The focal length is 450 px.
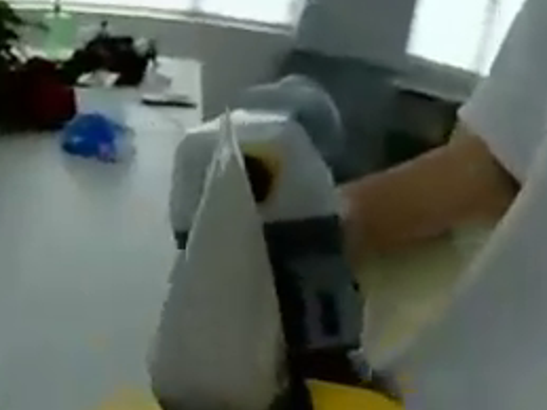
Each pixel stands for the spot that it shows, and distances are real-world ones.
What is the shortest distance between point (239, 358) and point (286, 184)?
106 millimetres

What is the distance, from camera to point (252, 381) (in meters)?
0.09

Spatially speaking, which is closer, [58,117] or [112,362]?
[112,362]

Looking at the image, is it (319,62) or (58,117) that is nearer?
(58,117)

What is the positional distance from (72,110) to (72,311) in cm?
60.6

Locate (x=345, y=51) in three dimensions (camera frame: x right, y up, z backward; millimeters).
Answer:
(392, 805, -2262)

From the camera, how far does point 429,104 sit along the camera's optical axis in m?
2.16

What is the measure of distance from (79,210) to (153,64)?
99.0cm

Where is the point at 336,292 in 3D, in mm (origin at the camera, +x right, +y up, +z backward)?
(28, -38, -190)

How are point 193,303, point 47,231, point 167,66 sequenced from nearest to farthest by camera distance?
1. point 193,303
2. point 47,231
3. point 167,66

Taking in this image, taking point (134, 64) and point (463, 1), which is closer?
point (134, 64)

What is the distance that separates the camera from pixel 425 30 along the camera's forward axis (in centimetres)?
229.2

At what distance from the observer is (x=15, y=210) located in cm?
63.4

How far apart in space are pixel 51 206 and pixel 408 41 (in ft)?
7.11

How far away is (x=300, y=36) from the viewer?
2.19 metres

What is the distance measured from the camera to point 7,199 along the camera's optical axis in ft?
2.14

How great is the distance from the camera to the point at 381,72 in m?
2.35

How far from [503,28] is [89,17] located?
2.40 meters

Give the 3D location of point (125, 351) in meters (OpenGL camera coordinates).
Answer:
(-0.161, -0.164, -0.460)

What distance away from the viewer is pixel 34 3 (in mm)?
1907

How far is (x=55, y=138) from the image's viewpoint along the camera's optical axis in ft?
2.92

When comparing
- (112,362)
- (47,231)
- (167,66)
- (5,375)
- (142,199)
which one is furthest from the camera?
(167,66)

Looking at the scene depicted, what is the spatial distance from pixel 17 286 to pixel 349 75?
83.32 inches
